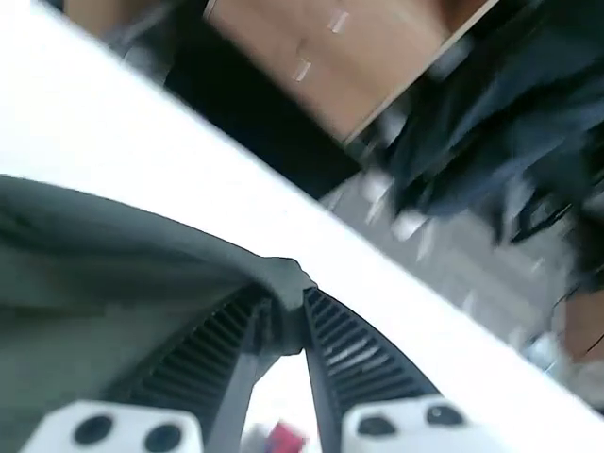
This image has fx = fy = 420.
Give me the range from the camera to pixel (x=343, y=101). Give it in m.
Roughly 1.24 m
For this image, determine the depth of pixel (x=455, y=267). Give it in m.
Roughly 1.60 m
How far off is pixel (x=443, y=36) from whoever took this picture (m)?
Roughly 1.04 m
